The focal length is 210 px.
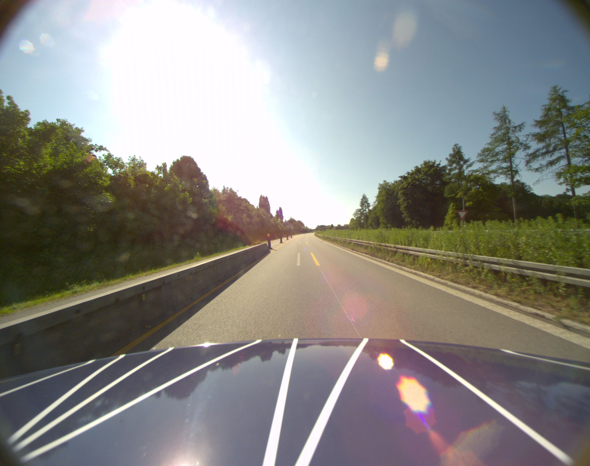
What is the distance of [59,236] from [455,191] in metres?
41.2

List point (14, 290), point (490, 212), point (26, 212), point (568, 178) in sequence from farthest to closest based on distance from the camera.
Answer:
point (490, 212)
point (568, 178)
point (26, 212)
point (14, 290)

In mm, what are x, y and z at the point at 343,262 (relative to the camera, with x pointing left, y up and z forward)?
(-2477, -1449, 10935)

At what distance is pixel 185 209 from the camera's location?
69.0 ft

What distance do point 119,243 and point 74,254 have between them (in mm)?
2780

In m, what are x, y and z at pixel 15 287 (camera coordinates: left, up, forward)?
(10.00, -1.86, 7.38)

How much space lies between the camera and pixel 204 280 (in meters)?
5.67

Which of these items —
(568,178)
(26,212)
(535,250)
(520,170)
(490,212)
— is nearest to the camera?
(535,250)

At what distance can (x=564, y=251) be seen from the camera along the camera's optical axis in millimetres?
3887

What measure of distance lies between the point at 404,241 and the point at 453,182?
81.7ft

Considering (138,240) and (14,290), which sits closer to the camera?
(14,290)

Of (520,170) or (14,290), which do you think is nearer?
(14,290)

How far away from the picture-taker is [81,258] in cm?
1078

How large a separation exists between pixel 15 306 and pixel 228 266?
656 centimetres

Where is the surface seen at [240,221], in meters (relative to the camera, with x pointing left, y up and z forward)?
(11.33, 2.71, 42.11)

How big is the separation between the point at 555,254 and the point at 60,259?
1765 centimetres

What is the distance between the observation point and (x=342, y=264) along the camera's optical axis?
411 inches

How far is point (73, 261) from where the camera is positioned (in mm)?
10186

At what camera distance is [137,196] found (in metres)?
15.1

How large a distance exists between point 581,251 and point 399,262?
17.0ft

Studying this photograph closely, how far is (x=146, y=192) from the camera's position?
1786 centimetres

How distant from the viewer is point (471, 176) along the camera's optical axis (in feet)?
85.8

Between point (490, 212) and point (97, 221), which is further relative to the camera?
point (490, 212)
